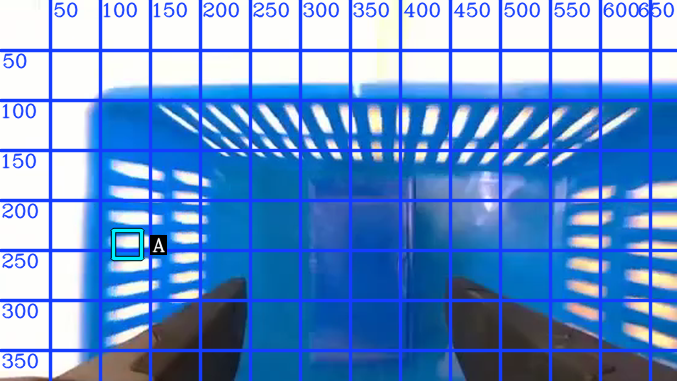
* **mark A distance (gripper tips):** 69 mm
